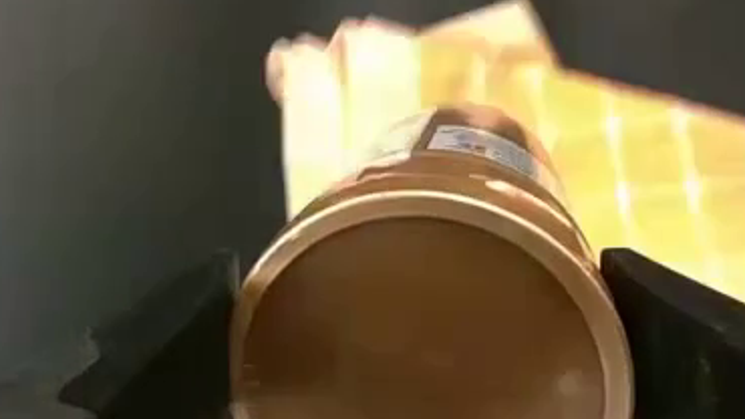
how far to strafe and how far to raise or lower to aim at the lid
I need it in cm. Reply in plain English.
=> In the wrist camera view, aligning the jaws with the lid takes a move of 0.2 centimetres to the left and 0.4 centimetres down.
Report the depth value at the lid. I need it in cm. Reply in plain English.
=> The lid appears at a camera distance of 9.2 centimetres.
